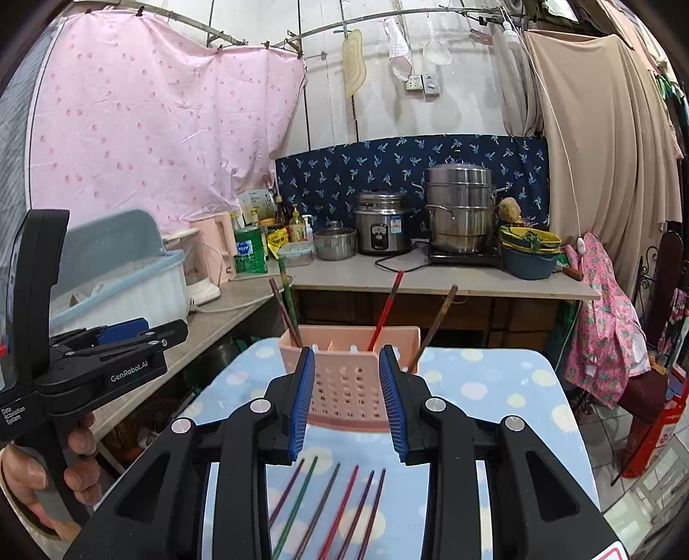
### Depth to the point at [183, 303], please.
547 mm.

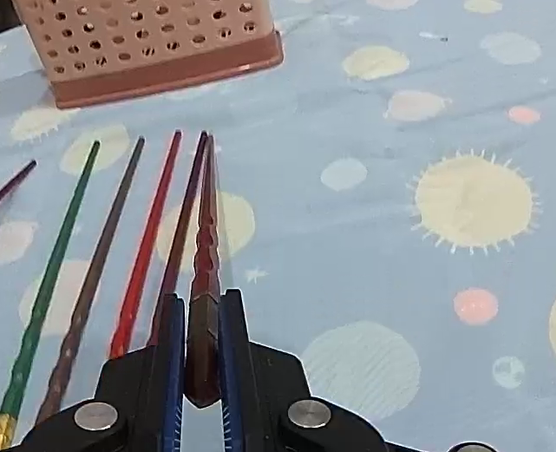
### Depth to the point at [356, 87], please.
342 mm.

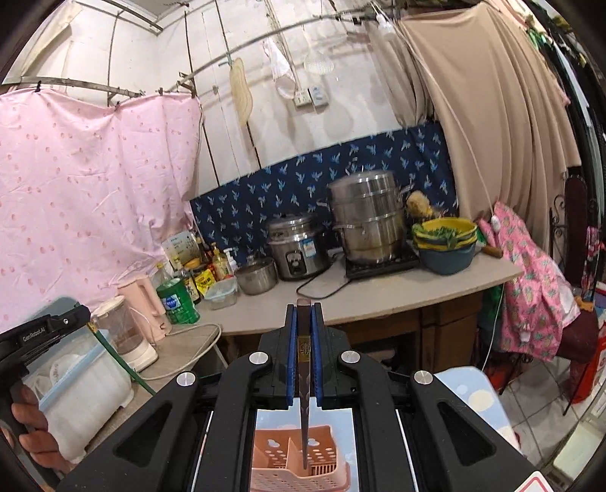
### Depth to the point at [126, 254], please.
775 mm.

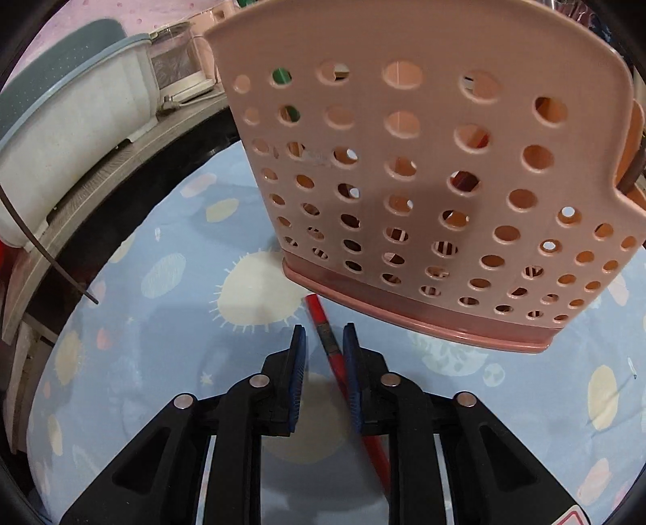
### Depth to the point at [395, 151], please.
63 mm.

